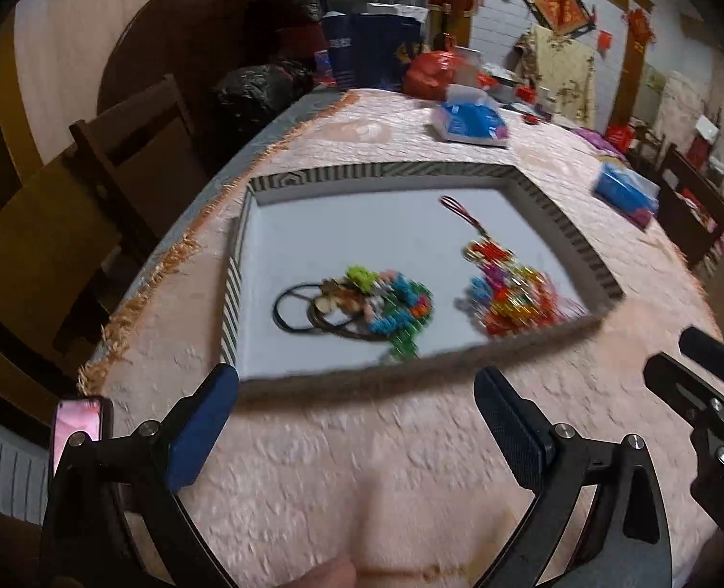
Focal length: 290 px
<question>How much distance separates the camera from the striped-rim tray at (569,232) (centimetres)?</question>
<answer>25.3cm.</answer>
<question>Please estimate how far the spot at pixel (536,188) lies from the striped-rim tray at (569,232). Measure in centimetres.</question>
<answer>7.3cm.</answer>
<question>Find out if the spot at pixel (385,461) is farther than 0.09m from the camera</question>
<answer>Yes.</answer>
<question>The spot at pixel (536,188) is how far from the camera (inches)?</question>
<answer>11.5in.</answer>
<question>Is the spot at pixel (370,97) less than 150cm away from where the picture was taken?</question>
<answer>Yes.</answer>
